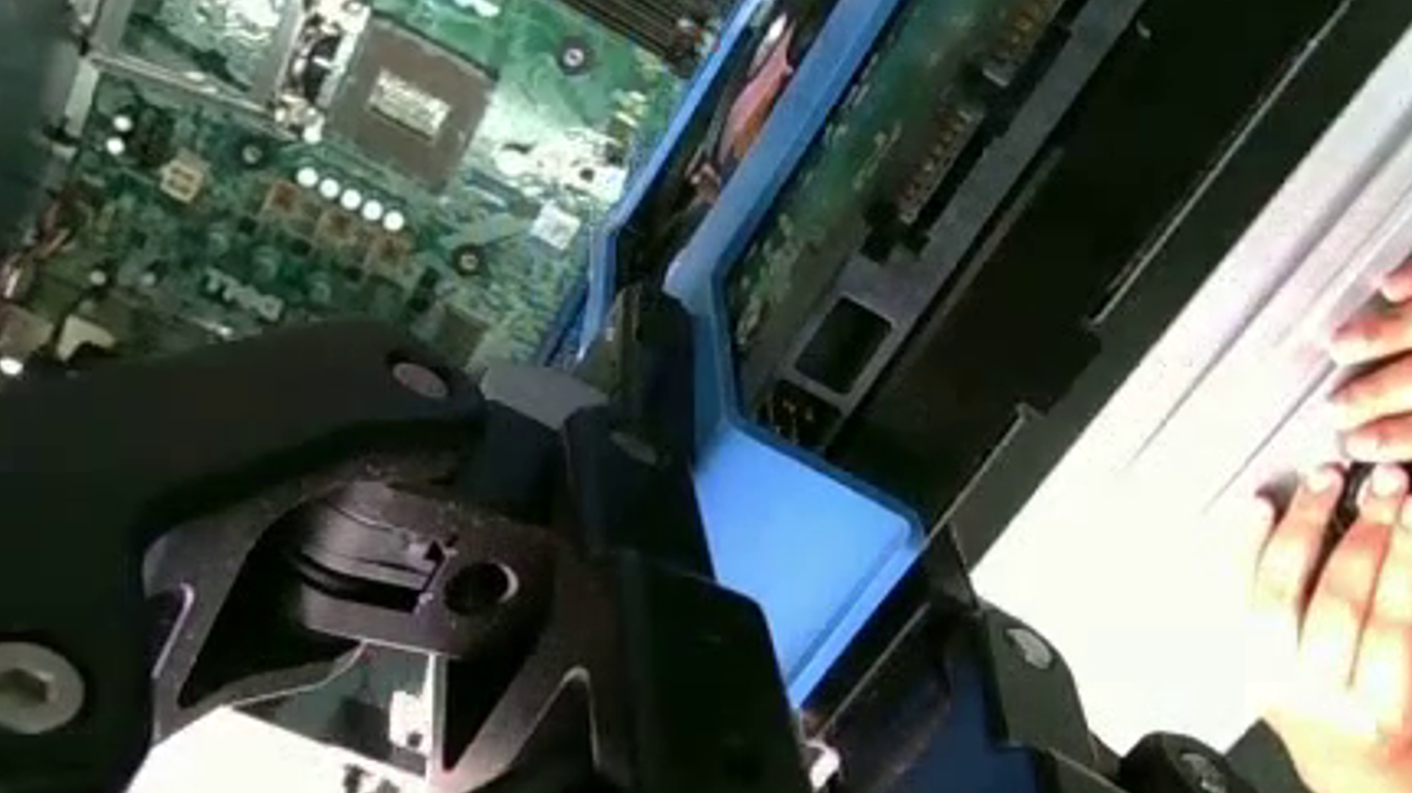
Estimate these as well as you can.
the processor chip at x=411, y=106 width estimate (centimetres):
4
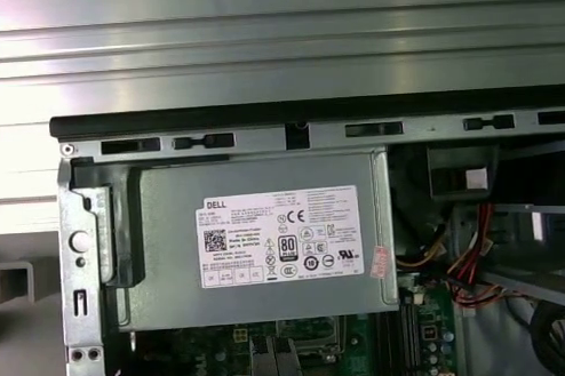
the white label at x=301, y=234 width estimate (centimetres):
4
